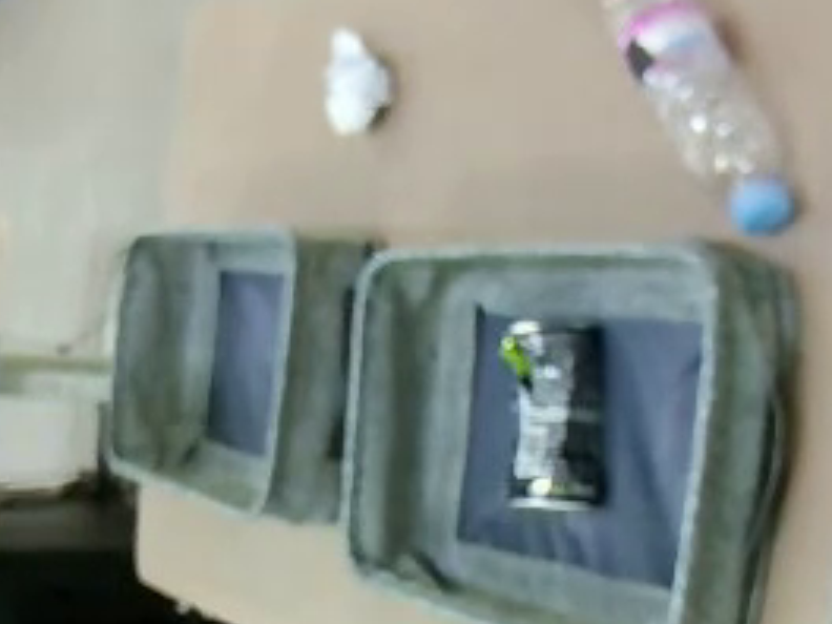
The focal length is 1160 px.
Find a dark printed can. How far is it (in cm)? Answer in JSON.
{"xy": [549, 357], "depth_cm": 67.8}
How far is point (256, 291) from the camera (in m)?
1.014
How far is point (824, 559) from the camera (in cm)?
57.0
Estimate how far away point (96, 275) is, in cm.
347.2
